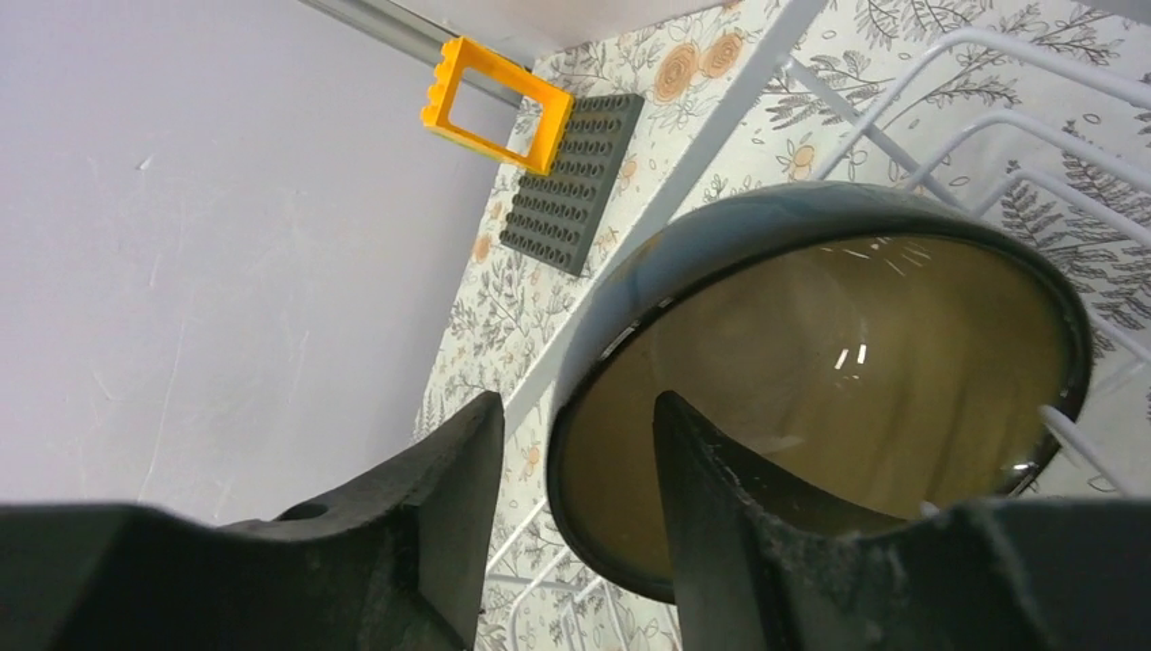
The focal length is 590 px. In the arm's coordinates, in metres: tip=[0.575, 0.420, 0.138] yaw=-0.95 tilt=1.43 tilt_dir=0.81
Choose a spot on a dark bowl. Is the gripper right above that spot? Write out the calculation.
Dark bowl: pixel (842, 366)
Going straight down, the gripper lands at: (856, 470)
Offset right in the picture ≈ 0.036 m, ignoring height (the point only appears left of the landing spot because of the viewpoint)
Offset up in the picture ≈ 0.014 m
Picture right, in the arm's axes = (cos(yaw), sin(yaw)) = (cos(-0.95), sin(-0.95)) = (0.582, -0.813)
Picture up, in the arm's axes = (-sin(yaw), cos(yaw)) = (0.813, 0.582)
Move = offset right × picture right + offset up × picture up = 0.036 × (0.582, -0.813) + 0.014 × (0.813, 0.582) = (0.032, -0.021) m
New position = tip + move = (0.575, 0.420) + (0.032, -0.021) = (0.607, 0.399) m
Distance to move = √(0.032² + (-0.021)²) = 0.038 m
Lined up (within 0.02 m)? 0.038 ≥ 0.02, so no
